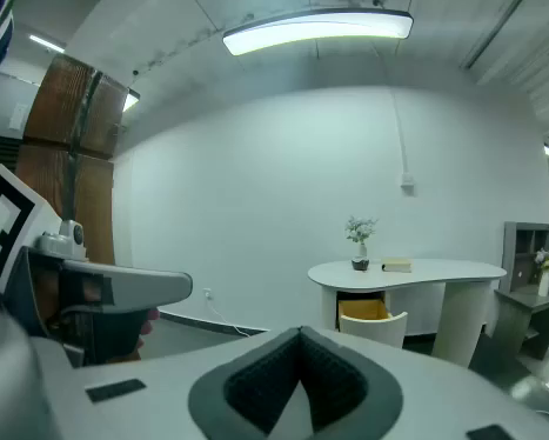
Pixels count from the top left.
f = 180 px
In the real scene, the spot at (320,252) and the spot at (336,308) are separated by 21.3 in, point to point.
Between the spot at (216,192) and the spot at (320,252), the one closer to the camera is the spot at (320,252).
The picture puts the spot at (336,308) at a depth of 30.5 in.
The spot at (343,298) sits 31.7 in from the camera.
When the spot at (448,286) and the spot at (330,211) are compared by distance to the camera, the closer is the spot at (448,286).
